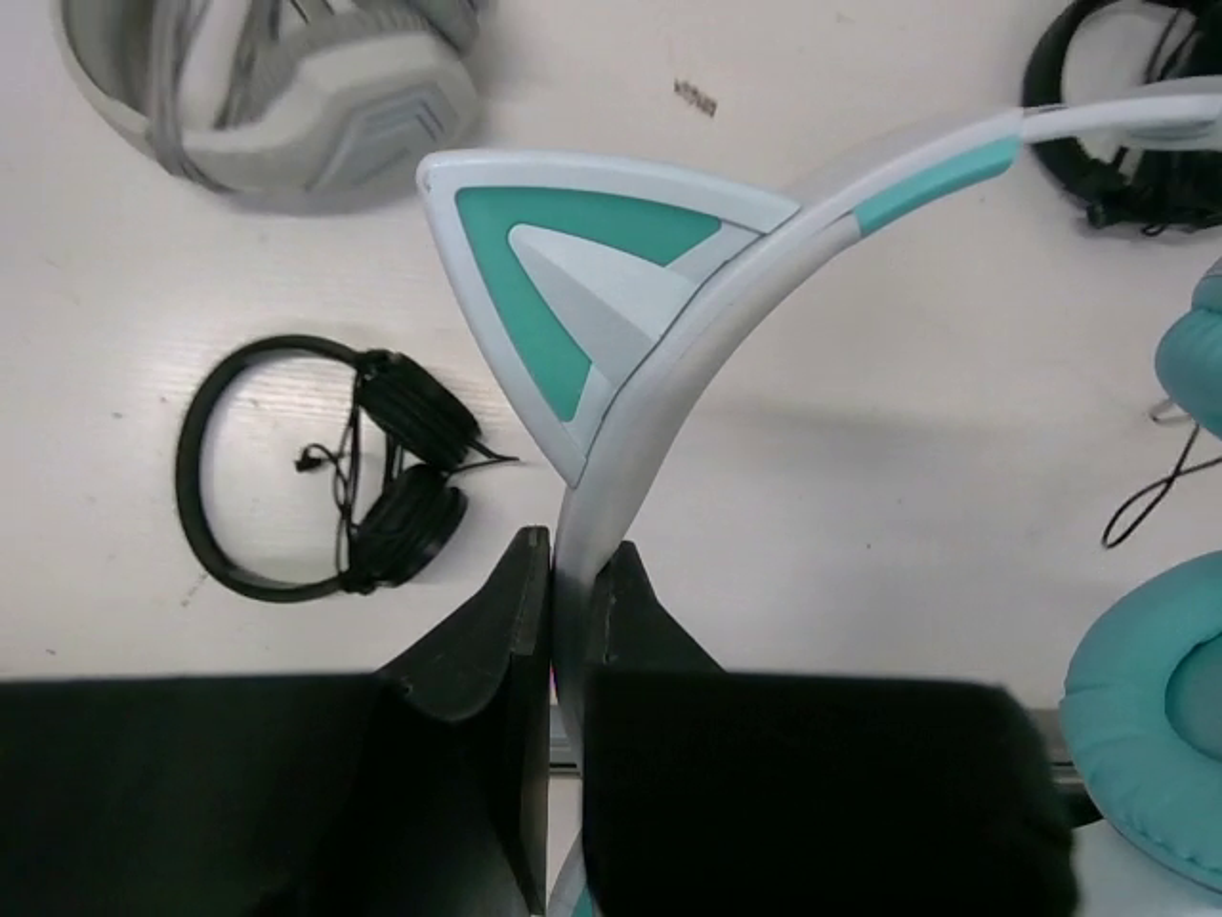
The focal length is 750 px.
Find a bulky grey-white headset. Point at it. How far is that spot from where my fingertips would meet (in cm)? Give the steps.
Where the fingertips would meet: pixel (580, 549), depth ≈ 14.9 cm
Bulky grey-white headset: pixel (256, 96), depth ≈ 37.0 cm
Forward = object depth - fingertip depth = 37.0 - 14.9 = 22.1 cm
Right of the fingertips ≈ -17.0 cm
Down from the fingertips ≈ -20.0 cm
Straight-line distance = √(forward² + right² + down²) = √(22.1² + (-17.0)² + (-20.0)²) = 34.3 cm
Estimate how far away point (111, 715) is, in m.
0.03
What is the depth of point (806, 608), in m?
0.48
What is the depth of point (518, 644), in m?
0.09
